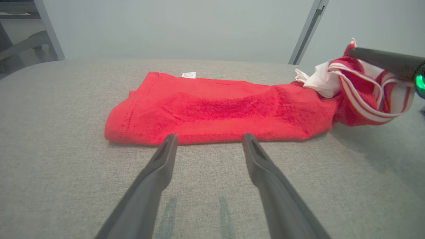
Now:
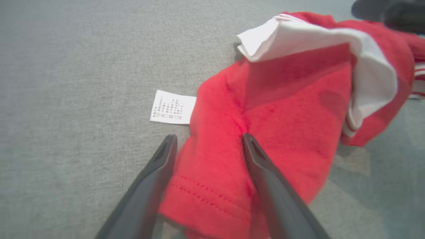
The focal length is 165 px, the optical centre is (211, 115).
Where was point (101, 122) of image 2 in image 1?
hidden
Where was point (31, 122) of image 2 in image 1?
[118, 170]
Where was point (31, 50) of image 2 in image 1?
hidden
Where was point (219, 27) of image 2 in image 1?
hidden
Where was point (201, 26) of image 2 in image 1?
hidden
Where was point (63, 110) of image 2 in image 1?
[139, 162]
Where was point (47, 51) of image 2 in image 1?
hidden
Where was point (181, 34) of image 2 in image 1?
hidden
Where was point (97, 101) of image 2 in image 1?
hidden
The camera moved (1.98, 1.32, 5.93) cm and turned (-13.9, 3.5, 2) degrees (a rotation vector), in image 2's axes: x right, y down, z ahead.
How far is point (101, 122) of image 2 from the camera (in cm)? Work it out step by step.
Match in image 1: hidden, so can't triangulate
Depth by eye ≈ 11.1 cm
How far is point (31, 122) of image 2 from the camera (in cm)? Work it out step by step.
Match in image 1: (118, 170)
Lens distortion: too large to triangulate
Depth by eye ≈ 10.5 cm
